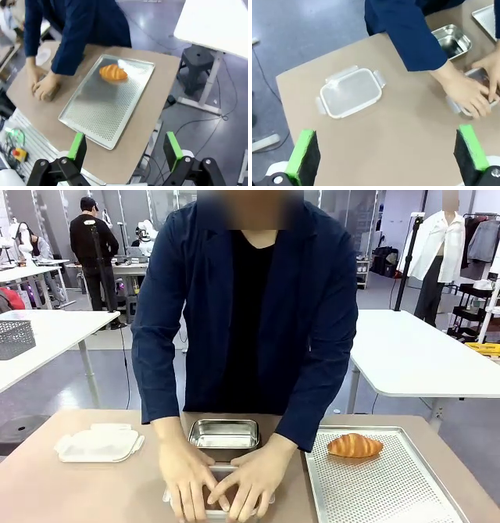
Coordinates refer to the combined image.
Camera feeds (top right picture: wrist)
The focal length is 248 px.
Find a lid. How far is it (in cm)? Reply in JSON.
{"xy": [350, 92], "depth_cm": 79.6}
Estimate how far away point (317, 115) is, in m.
0.761
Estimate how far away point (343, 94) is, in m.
0.793
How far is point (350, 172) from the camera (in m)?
0.665
